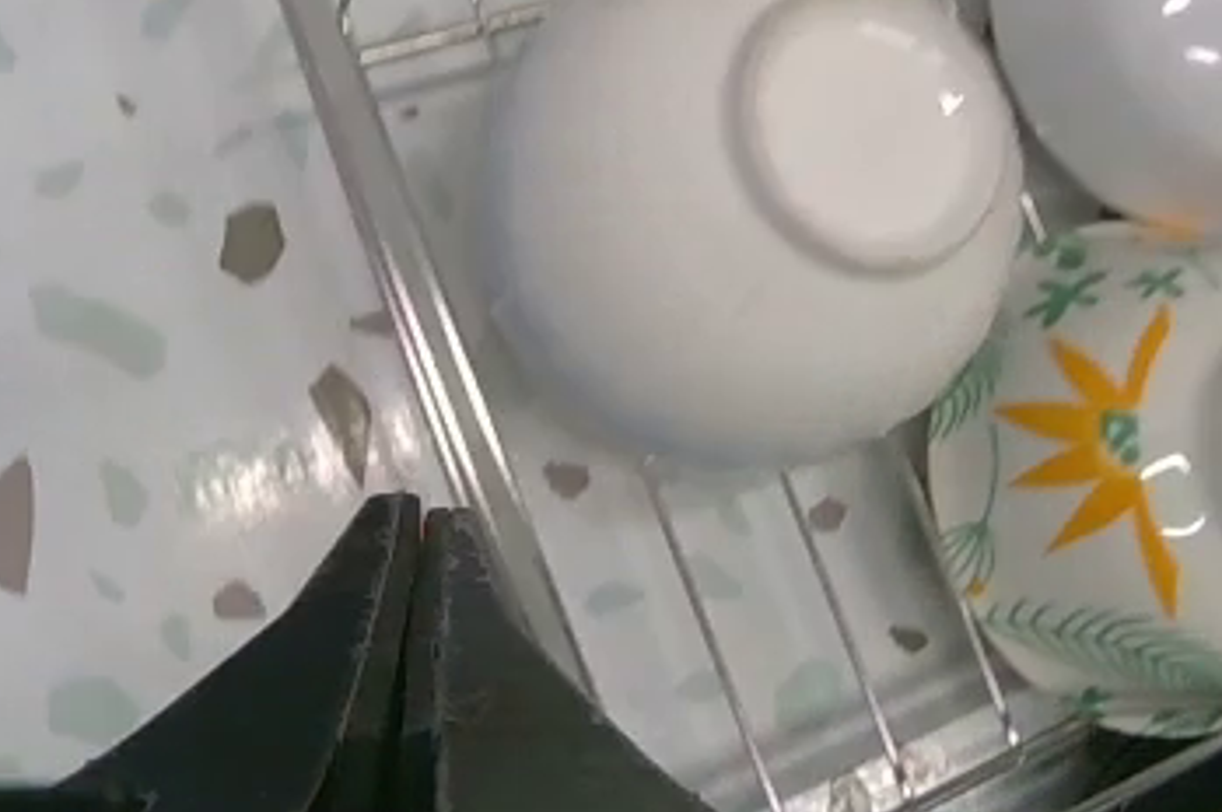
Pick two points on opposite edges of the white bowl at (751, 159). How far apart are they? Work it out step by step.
Real size ≈ 10.4 cm
Opposite edges: (490, 185), (1017, 218)
Size in pixels = sqrt((1017 - 490)^2 + (218 - 185)^2) = 528 px
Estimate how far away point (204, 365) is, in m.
0.300
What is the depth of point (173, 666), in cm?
28.5
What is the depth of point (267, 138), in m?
0.315
